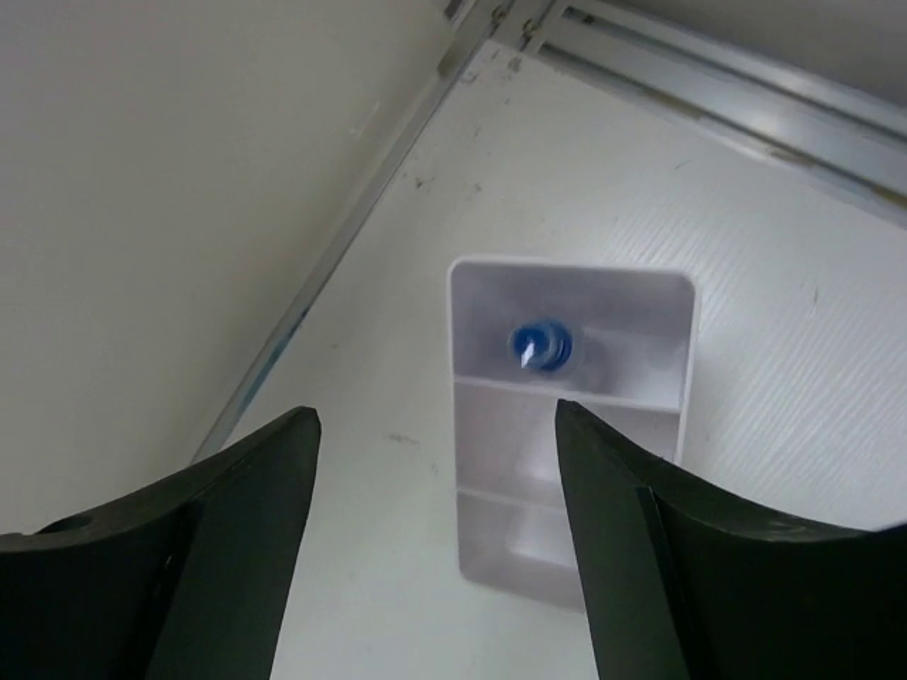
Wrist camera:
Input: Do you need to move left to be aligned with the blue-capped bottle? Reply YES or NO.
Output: NO
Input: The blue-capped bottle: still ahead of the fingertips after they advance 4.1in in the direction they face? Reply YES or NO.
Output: NO
